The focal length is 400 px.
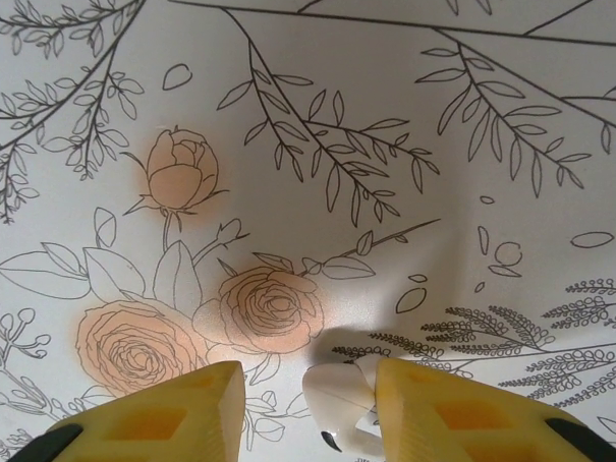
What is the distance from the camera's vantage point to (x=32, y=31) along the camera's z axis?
0.077 m

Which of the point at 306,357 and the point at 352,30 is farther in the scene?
the point at 306,357

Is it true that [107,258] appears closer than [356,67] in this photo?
No

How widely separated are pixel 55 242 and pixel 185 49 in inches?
2.31

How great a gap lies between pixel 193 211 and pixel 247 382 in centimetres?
5.1

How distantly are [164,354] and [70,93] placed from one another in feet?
0.226

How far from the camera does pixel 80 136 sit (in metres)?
0.085

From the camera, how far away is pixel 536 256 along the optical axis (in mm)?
86

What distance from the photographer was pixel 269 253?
9.2cm

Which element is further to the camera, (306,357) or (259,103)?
(306,357)

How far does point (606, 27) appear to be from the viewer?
0.221 ft

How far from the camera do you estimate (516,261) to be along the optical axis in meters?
0.087

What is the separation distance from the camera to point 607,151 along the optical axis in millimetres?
75

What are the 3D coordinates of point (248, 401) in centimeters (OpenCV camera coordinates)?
(-1.7, 4.8, 11.2)

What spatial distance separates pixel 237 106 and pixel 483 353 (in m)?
0.081

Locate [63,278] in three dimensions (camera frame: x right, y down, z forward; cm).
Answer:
(-6.3, 1.2, 10.1)

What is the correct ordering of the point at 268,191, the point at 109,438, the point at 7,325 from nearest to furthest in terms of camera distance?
the point at 109,438 → the point at 268,191 → the point at 7,325

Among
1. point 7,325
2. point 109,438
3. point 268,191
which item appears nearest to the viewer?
point 109,438

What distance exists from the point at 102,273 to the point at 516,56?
0.103 m

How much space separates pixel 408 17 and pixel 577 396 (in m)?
0.098

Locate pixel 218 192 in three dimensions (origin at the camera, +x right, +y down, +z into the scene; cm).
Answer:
(-2.0, -0.8, 8.7)

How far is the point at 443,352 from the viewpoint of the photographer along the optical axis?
0.098m

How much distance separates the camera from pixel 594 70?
7.0 cm
